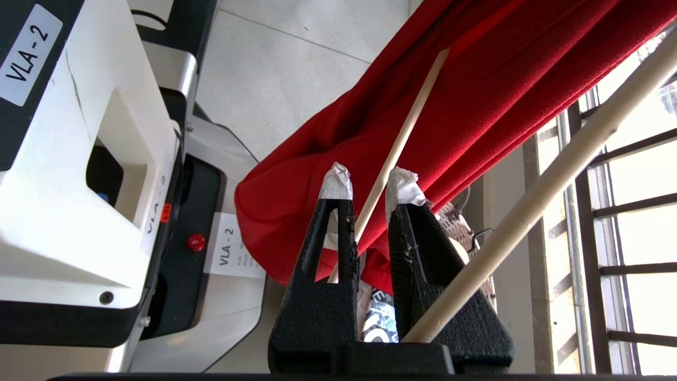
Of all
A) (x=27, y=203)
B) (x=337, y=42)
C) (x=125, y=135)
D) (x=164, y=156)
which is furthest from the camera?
(x=337, y=42)

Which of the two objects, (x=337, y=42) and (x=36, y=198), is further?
(x=337, y=42)

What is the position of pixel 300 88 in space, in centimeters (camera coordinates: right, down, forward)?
(-11.9, -30.1, 101.8)

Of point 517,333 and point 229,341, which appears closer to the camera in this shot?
point 229,341

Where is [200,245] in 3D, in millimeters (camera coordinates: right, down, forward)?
(-229, 91, 557)

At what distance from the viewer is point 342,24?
3.776 ft

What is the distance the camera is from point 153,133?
0.953 feet

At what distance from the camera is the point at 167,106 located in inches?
15.09

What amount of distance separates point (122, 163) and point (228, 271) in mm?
289

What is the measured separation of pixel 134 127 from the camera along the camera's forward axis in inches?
9.97

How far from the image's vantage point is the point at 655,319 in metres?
0.705

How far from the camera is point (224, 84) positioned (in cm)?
94.1

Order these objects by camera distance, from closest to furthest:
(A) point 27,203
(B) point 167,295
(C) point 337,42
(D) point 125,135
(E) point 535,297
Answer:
(A) point 27,203 < (D) point 125,135 < (B) point 167,295 < (E) point 535,297 < (C) point 337,42

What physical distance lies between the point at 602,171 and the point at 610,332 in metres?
0.382

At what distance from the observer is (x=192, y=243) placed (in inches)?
21.82

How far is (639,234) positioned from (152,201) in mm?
957

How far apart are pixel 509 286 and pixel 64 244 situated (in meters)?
0.922

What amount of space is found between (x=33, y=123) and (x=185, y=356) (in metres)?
0.483

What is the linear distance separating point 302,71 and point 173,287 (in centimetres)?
73.3

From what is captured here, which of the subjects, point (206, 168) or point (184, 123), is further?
point (206, 168)

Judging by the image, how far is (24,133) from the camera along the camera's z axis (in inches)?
5.05

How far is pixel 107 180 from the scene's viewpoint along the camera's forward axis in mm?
359

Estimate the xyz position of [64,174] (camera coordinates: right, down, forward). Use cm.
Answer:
(-13.0, -0.7, 15.9)
